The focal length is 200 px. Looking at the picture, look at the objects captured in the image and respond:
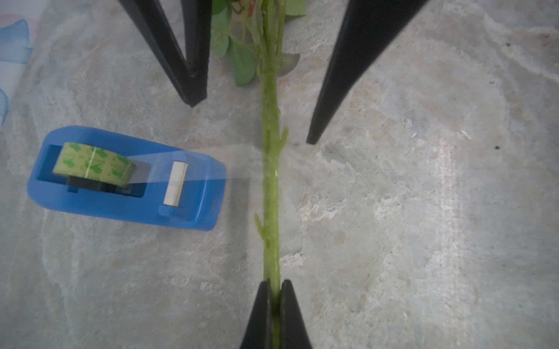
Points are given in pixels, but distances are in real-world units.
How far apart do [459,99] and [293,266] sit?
0.164 m

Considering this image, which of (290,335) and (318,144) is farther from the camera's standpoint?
(318,144)

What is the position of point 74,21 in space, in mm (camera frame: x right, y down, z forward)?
(-235, -171, 228)

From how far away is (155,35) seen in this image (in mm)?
69

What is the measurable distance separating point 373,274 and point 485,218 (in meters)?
0.078

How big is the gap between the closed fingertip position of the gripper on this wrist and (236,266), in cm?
5.5

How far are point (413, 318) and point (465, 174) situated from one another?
94mm

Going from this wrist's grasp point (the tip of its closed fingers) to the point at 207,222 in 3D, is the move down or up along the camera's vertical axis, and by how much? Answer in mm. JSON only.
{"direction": "up", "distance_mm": 20}

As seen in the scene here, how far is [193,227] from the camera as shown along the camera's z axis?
131mm

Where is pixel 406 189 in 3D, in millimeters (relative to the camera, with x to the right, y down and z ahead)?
(90, 8, 135)

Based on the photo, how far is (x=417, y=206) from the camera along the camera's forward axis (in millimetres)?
131

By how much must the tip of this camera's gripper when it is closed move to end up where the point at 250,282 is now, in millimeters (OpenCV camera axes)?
(-18, 19, 43)

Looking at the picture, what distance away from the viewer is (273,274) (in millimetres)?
95

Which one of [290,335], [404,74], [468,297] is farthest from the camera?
[404,74]

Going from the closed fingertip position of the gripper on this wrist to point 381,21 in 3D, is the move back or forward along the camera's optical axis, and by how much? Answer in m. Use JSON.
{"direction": "back", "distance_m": 0.049}

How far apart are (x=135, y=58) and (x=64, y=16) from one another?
0.429 ft

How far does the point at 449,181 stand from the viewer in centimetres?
13.1

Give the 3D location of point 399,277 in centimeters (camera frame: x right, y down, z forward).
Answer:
(7.9, 6.0, 12.5)

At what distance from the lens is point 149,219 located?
126 mm

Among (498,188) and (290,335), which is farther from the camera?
(498,188)

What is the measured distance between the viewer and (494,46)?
14.5 cm

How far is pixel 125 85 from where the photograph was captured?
0.638 feet

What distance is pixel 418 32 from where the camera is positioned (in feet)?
0.515

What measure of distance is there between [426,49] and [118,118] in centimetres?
27.4

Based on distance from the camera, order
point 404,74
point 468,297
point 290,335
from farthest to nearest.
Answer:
1. point 404,74
2. point 468,297
3. point 290,335

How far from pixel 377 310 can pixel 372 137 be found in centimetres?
10.9
